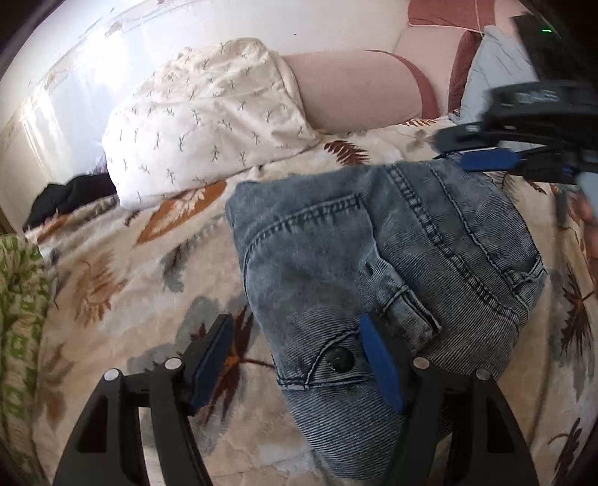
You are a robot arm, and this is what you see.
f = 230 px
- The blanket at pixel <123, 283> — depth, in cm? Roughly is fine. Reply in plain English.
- About 22 cm from the camera.
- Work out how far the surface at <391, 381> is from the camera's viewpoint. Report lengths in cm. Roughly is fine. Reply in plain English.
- Looks like 7 cm.
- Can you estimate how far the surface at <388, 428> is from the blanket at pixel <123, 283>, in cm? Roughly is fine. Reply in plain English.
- About 29 cm.
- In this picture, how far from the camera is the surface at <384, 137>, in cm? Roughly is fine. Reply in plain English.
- That's 39 cm.
